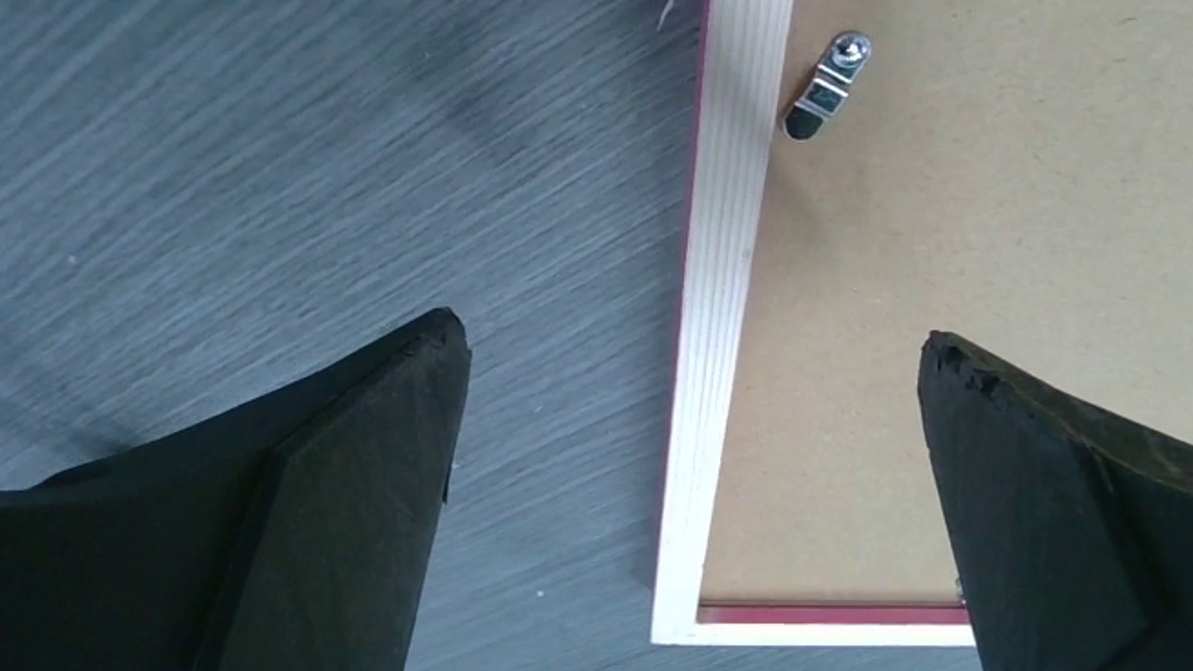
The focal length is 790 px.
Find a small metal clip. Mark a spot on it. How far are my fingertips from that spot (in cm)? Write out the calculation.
Where the fingertips would meet: at (694, 339), depth ≈ 14.9 cm
Small metal clip: at (849, 50), depth ≈ 15.5 cm
Forward = object depth - fingertip depth = 15.5 - 14.9 = 0.6 cm
Right of the fingertips ≈ 3.0 cm
Down from the fingertips ≈ -5.6 cm
Distance = sqrt(forward^2 + right^2 + down^2) = sqrt(0.6^2 + 3.0^2 + (-5.6)^2) = 6.4 cm
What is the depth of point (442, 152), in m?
0.171
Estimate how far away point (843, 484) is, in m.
0.240
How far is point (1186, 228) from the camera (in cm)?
18.3
